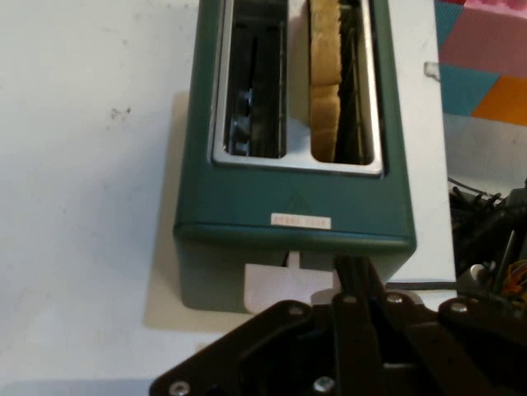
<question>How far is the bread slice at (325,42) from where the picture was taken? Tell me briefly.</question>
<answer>Looks like 25 cm.</answer>
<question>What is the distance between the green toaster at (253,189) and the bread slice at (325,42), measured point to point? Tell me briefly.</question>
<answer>Roughly 8 cm in a straight line.</answer>
